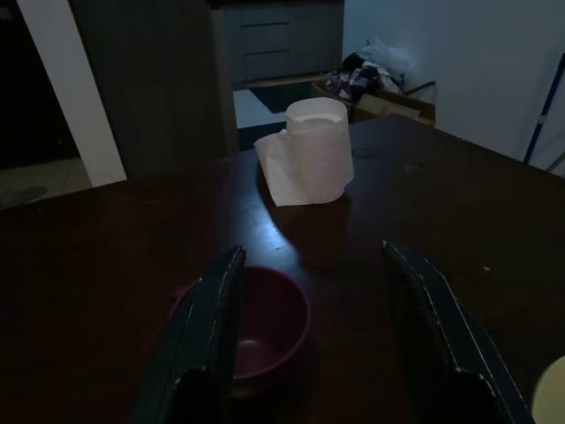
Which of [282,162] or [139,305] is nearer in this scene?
[139,305]

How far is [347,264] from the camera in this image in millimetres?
344

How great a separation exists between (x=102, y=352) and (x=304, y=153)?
0.864 feet

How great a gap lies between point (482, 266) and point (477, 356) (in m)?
0.30

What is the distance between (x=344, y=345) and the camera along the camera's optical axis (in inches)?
10.46

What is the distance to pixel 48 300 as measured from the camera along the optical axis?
0.32 meters

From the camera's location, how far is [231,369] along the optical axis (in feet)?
0.27

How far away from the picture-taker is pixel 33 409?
0.24 m

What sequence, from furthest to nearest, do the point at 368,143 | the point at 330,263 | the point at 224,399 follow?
the point at 368,143, the point at 330,263, the point at 224,399

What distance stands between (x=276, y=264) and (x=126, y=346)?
14.5 centimetres

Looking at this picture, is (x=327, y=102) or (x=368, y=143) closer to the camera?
(x=327, y=102)

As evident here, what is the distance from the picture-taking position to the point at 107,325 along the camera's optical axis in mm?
295

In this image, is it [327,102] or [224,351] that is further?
[327,102]

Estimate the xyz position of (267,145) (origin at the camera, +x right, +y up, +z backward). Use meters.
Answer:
(-0.018, 0.079, -0.433)

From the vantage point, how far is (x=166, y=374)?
66mm

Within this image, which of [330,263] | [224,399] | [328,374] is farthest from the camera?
[330,263]

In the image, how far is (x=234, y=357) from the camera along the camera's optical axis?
0.09 metres

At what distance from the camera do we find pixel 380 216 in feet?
1.34

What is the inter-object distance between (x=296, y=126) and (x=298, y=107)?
0.122ft

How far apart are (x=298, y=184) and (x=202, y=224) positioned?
0.389 ft

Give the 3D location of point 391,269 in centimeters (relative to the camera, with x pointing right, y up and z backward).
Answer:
(3.0, -1.6, -10.0)

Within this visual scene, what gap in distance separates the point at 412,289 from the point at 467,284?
267 mm

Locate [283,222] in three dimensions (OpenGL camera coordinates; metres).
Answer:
(0.001, -0.012, -0.409)
